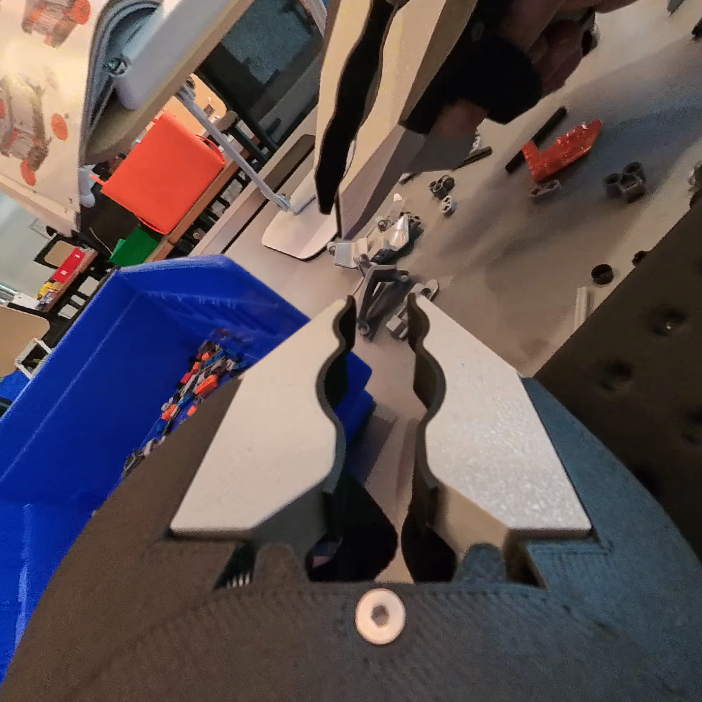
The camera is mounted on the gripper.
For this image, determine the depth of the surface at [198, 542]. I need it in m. ~0.064 m
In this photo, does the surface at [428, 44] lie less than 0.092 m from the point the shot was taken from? nope
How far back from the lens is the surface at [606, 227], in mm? ~163 mm
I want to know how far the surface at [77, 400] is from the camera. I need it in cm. ~36.2 cm
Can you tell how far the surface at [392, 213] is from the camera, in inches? ~11.1 in
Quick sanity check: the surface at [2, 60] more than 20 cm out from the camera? yep
